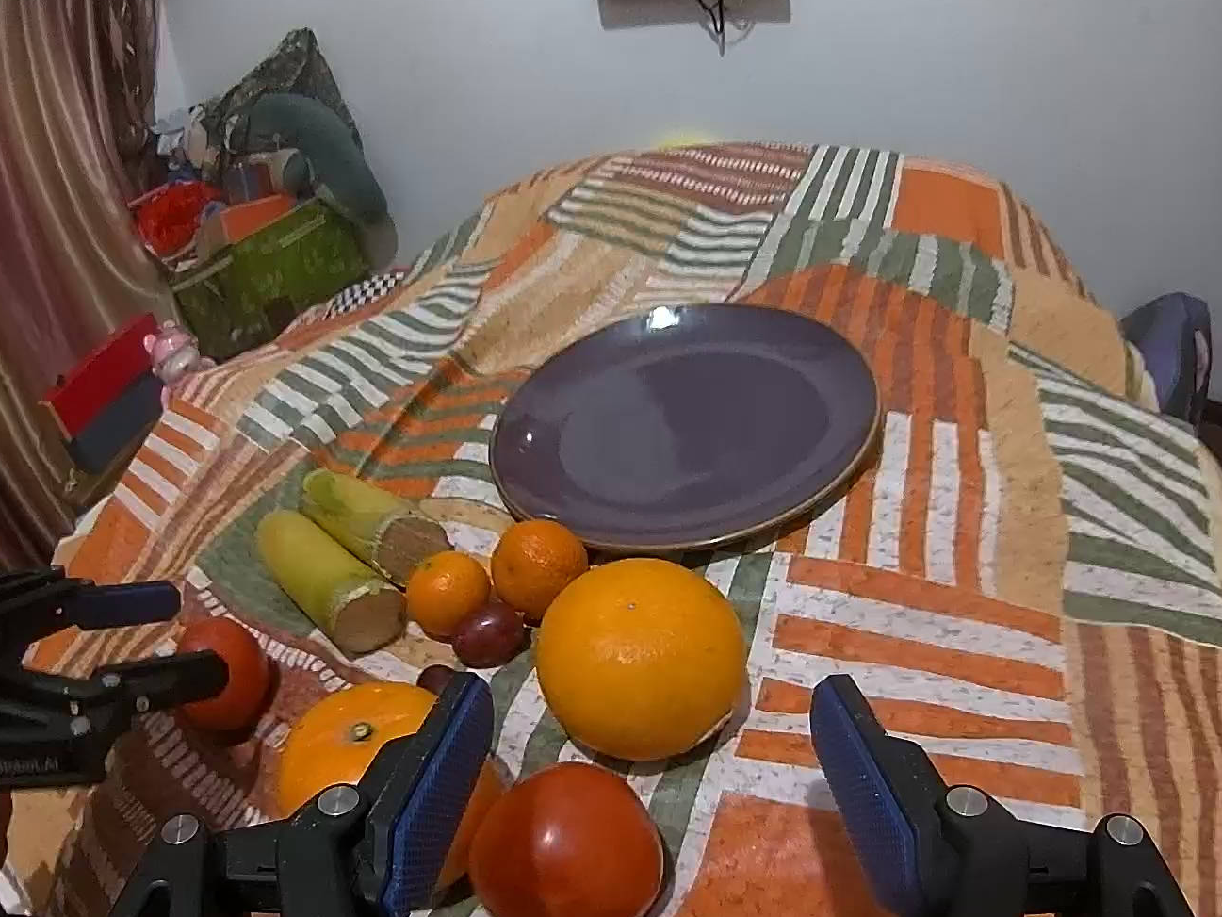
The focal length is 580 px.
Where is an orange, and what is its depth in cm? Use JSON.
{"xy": [642, 651], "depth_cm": 15.2}
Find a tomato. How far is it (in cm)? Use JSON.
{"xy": [568, 856], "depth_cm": 11.6}
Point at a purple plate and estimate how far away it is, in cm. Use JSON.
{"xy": [683, 426], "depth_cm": 28.3}
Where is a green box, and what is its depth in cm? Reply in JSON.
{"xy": [301, 260], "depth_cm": 120.1}
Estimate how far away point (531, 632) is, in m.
0.210
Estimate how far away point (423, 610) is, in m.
0.205
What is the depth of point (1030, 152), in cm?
84.3
